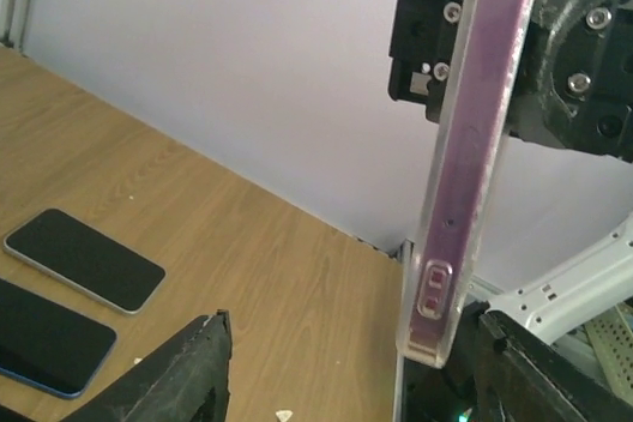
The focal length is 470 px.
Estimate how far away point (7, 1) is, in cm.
70.5
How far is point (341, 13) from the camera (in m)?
0.67
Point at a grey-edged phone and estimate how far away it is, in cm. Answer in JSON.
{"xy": [54, 242], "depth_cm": 47.4}
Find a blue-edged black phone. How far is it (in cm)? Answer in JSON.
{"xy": [22, 336], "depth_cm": 39.2}
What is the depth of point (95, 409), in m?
0.06
